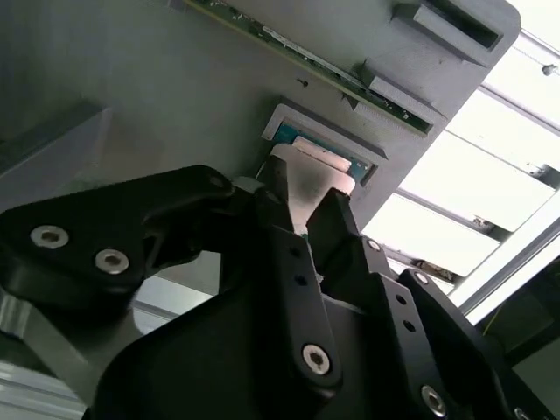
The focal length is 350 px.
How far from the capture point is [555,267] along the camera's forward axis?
122.2cm

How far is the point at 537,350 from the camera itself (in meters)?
1.460

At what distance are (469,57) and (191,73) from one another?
0.112 meters

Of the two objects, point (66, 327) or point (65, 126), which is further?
point (65, 126)

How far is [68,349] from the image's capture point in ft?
0.197

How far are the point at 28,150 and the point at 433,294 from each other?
14.4 cm

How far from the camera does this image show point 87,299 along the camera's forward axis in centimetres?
6.4

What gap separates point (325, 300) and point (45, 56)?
0.521 ft

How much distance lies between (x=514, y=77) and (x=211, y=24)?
136mm

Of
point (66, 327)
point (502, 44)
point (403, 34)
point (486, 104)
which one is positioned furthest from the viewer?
point (486, 104)

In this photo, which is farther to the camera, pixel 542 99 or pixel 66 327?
pixel 542 99

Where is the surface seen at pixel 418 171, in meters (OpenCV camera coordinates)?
(0.073, -0.019, 0.180)

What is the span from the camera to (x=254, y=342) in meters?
0.072

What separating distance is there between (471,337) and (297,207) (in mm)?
94

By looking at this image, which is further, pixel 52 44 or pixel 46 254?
pixel 52 44

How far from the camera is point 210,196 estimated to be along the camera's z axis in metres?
0.105

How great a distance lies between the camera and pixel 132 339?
0.067 m

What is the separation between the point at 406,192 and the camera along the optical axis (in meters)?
0.187

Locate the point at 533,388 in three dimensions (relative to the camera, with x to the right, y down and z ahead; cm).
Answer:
(107.7, 76.8, 145.1)

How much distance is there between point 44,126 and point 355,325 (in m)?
0.135

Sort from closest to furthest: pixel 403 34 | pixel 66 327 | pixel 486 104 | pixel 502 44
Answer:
pixel 66 327 → pixel 502 44 → pixel 403 34 → pixel 486 104

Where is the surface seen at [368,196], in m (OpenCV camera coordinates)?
(0.047, -0.006, 0.181)

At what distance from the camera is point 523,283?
217 mm
